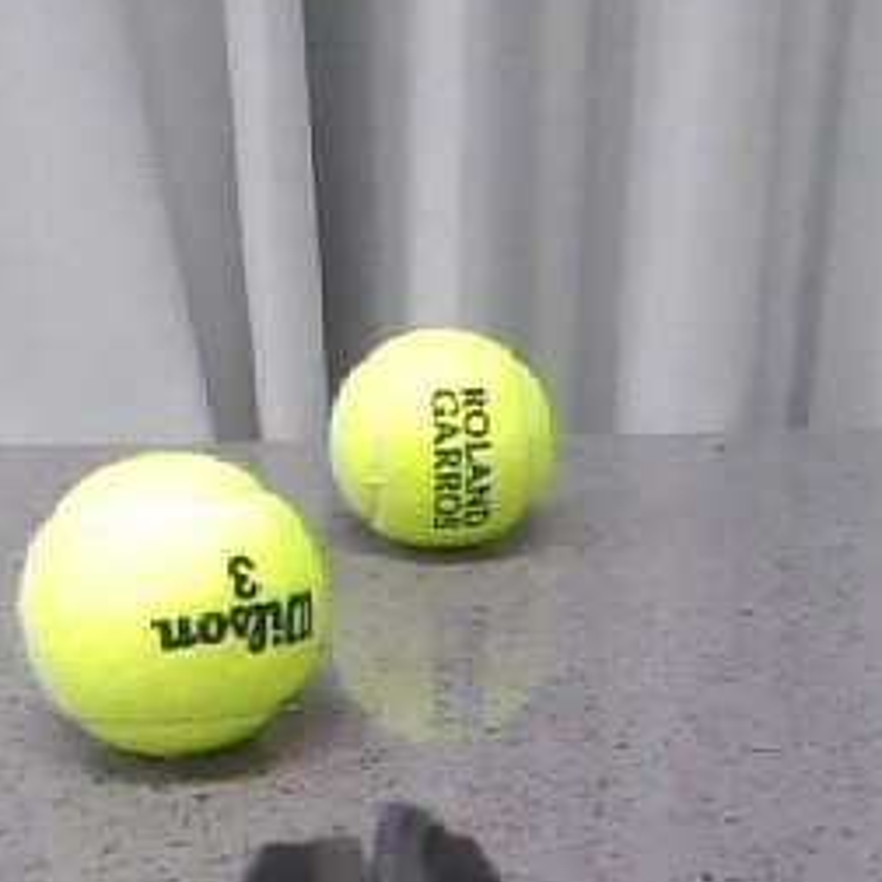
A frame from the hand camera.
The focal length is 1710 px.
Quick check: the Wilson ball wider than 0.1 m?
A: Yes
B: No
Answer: B
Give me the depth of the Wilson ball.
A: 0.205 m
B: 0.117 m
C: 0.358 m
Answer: C
